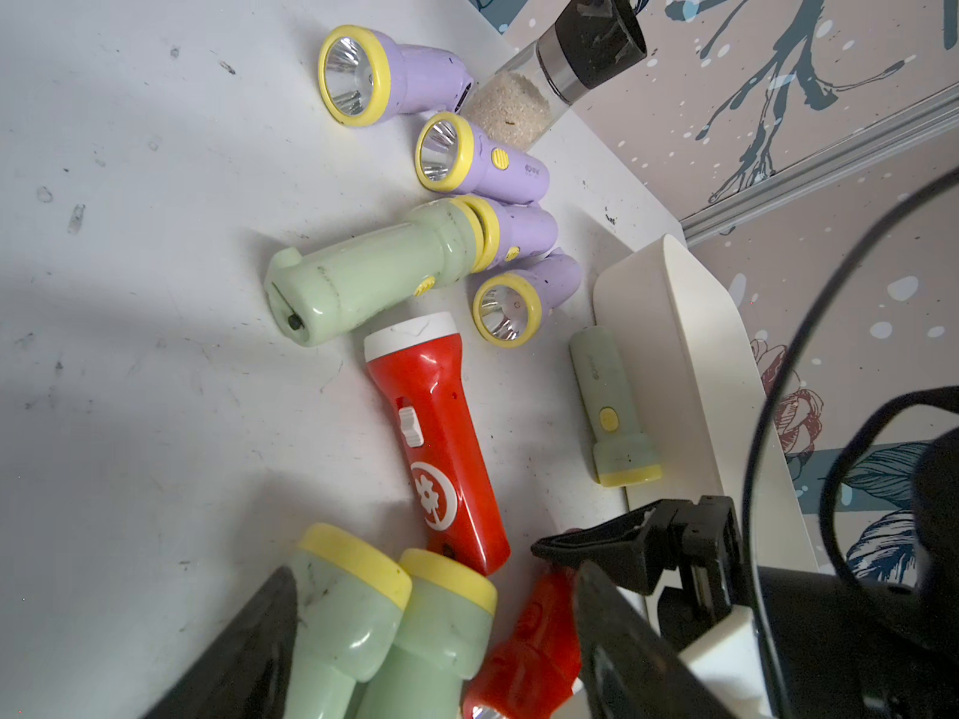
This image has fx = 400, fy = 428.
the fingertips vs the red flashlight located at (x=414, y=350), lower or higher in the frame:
lower
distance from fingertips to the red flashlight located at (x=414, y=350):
3.9 in
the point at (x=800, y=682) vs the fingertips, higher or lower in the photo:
lower
